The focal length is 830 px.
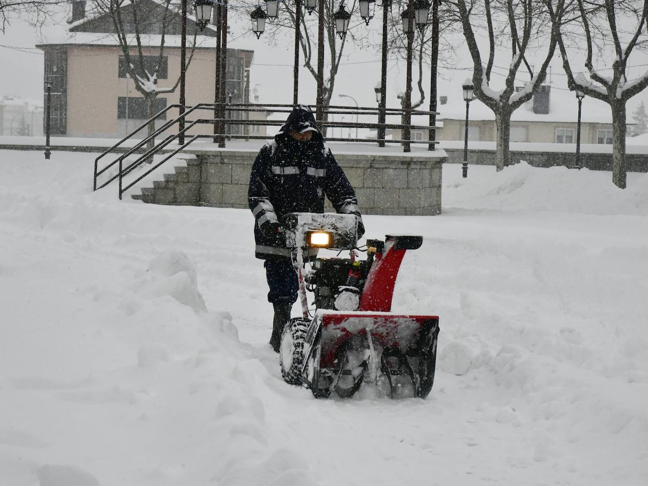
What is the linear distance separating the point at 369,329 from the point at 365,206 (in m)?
10.8

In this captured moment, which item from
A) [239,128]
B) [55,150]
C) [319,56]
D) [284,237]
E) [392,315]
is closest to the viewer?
[392,315]

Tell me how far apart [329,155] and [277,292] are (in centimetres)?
107

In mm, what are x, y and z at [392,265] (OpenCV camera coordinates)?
(405, 134, 4897)

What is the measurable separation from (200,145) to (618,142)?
13080mm

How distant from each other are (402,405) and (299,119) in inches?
80.7

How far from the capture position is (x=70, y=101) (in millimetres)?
51010

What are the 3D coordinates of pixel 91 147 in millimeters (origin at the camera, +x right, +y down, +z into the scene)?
(-8030, -3301, 28488)

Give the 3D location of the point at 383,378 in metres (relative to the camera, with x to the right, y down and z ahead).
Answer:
(0.37, 0.83, 5.11)

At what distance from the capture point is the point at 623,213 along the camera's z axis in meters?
19.1

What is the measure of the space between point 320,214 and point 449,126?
59.7m

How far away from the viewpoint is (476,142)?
3976cm

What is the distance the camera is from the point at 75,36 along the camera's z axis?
50076mm

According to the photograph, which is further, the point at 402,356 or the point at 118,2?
the point at 118,2

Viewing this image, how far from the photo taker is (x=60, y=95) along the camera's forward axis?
51256mm

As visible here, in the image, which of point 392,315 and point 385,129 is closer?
point 392,315

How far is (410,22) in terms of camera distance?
56.6ft

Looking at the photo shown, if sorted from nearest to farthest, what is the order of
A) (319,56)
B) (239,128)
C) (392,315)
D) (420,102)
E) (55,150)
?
(392,315)
(319,56)
(55,150)
(420,102)
(239,128)

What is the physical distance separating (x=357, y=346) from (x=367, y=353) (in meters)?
0.07

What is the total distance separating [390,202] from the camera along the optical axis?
15.9 meters

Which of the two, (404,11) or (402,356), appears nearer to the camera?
(402,356)

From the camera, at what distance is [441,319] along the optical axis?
24.1ft

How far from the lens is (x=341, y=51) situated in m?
30.0
